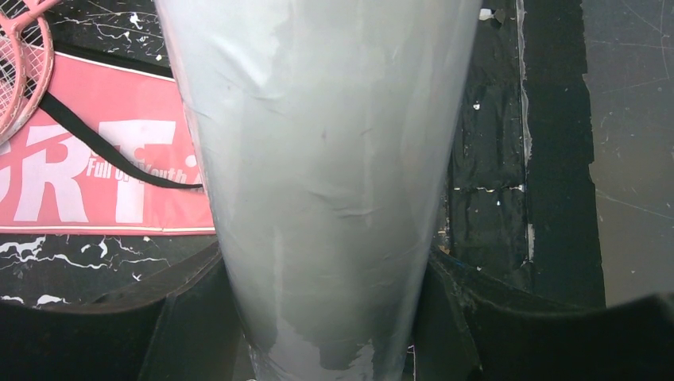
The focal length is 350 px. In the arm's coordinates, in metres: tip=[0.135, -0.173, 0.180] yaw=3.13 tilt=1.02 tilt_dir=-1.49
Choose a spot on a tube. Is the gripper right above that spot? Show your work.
Tube: pixel (326, 159)
Going straight down, the gripper lands at: (325, 234)
Gap right in the picture: about 0.013 m
Gap up in the picture: about 0.012 m
Picture right, in the arm's axes = (cos(yaw), sin(yaw)) = (cos(3.13), sin(3.13)) = (-1.000, 0.012)
Picture up, in the arm's axes = (-sin(yaw), cos(yaw)) = (-0.012, -1.000)
Move = gap right * picture right + gap up * picture up = 0.013 * (-1.000, 0.012) + 0.012 * (-0.012, -1.000) = (-0.013, -0.012) m
Target = tip + move = (0.135, -0.173) + (-0.013, -0.012) = (0.122, -0.185) m
Distance to move = sqrt((-0.013)^2 + (-0.012)^2) = 0.018 m
Lined up (within 0.02 m)? 0.018 < 0.02, so yes
